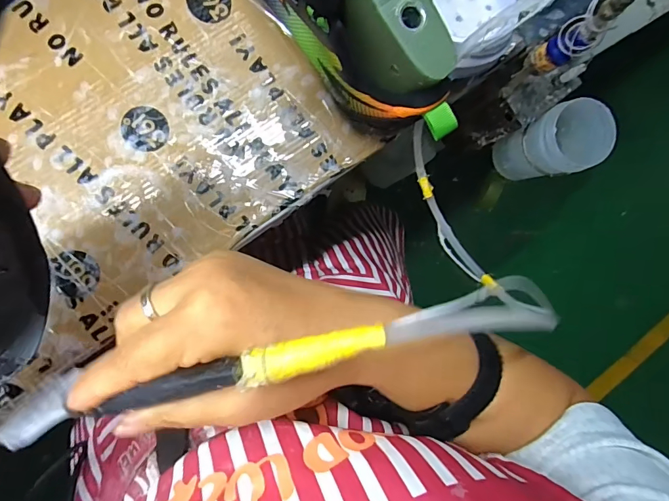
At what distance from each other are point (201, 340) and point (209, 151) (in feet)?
0.69

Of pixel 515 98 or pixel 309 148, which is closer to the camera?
pixel 309 148

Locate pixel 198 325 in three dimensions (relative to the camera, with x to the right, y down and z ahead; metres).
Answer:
(-0.049, 0.027, 0.151)

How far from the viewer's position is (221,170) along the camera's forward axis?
0.33 metres

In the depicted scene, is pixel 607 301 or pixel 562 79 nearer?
pixel 562 79

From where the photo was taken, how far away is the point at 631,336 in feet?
5.10

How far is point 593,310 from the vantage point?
170.9 cm

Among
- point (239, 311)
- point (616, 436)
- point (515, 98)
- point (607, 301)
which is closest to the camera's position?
point (239, 311)

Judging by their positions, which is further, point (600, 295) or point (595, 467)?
point (600, 295)

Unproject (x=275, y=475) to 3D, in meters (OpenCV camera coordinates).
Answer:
(-0.027, 0.101, 0.188)

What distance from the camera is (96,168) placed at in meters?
0.31

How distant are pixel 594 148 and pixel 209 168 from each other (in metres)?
0.41

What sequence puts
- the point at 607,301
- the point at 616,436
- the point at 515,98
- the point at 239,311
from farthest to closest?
the point at 607,301 > the point at 515,98 > the point at 616,436 > the point at 239,311

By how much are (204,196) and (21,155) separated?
5.13 inches

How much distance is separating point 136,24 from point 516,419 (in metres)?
0.38

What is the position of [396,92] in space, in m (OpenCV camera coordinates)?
(0.039, -0.100, 0.266)

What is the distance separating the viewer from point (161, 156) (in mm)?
319

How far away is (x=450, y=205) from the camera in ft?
4.21

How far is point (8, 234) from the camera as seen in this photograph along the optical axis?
188mm

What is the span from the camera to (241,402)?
0.549 ft

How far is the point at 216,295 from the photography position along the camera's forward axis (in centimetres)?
15.5

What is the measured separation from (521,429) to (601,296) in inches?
68.11
